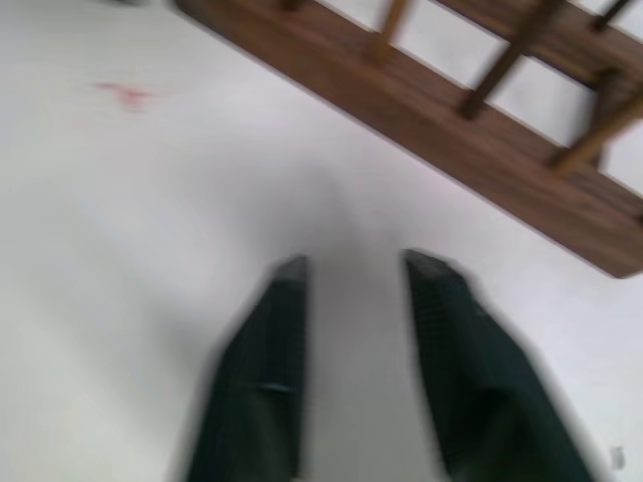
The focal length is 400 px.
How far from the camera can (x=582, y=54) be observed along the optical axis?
7.66 inches

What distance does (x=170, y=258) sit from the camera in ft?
0.381

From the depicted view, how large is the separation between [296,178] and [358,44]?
5.4 cm

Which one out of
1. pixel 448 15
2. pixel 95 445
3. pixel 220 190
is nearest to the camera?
pixel 95 445

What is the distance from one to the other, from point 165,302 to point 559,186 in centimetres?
13.2

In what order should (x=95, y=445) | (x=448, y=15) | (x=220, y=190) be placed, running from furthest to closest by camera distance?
(x=448, y=15) → (x=220, y=190) → (x=95, y=445)

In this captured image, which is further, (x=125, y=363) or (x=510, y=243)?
(x=510, y=243)

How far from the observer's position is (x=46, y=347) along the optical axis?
0.100 m

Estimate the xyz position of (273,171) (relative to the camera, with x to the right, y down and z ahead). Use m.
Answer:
(-0.014, -0.024, 0.137)

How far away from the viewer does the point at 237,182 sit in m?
0.132

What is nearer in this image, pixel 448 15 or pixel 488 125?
pixel 488 125

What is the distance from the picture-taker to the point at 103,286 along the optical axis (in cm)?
10.9

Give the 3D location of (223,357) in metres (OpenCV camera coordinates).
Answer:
(-0.016, 0.020, 0.067)

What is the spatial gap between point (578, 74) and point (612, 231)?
0.110m

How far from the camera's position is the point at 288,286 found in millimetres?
78

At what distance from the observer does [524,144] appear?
0.140 meters

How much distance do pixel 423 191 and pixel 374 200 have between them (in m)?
0.021

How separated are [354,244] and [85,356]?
0.082 m

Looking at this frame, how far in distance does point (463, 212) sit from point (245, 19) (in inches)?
4.27

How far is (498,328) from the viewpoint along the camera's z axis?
0.068 m

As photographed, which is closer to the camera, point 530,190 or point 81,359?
point 81,359

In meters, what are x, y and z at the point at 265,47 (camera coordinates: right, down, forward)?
(-0.019, -0.074, 0.152)

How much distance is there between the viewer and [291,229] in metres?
0.127
